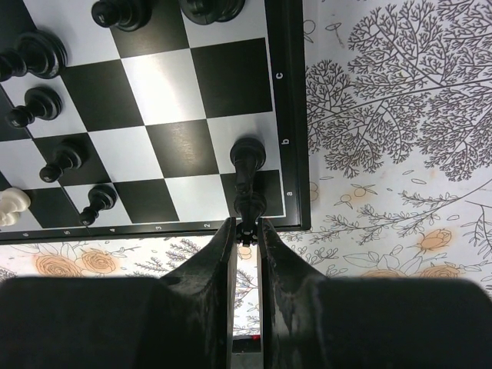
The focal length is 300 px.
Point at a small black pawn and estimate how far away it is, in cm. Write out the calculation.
Position in the image: (43, 101)
Opposite edges: (8, 113), (60, 98)
Span in pixels = √((60 − 8)² + (113 − 98)²) = 54 px
Real span ≈ 2.3 cm
Depth = focal length × real span ÷ span in pixels = 300 × 2.3 ÷ 54 = 12.8 cm
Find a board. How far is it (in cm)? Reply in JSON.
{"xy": [161, 96], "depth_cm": 13.9}
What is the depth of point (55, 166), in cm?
14.7
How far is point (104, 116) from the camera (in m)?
0.147
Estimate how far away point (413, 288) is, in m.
0.033
